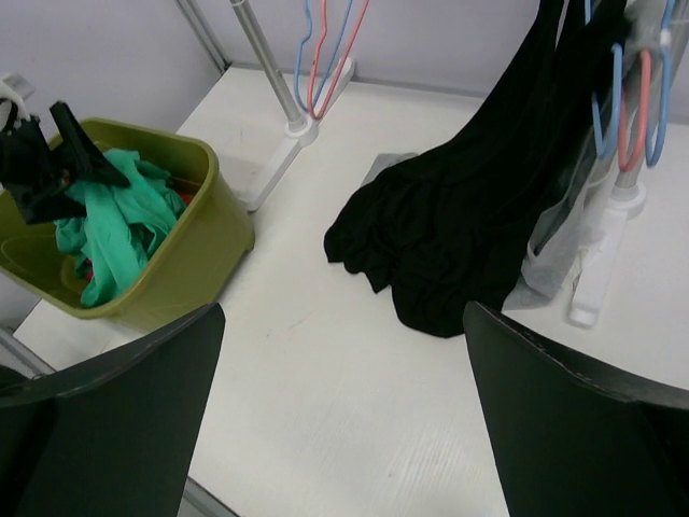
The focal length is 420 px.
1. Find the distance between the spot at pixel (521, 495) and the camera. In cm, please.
About 10.4 centimeters from the camera.
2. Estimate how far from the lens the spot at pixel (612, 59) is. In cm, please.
I'd say 23.5 centimeters.
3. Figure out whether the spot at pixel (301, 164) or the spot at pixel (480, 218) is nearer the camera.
The spot at pixel (480, 218), I think.
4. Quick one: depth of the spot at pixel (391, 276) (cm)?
About 56.1 centimeters from the camera.
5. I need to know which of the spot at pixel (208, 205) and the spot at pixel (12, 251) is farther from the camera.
The spot at pixel (12, 251) is the farther one.
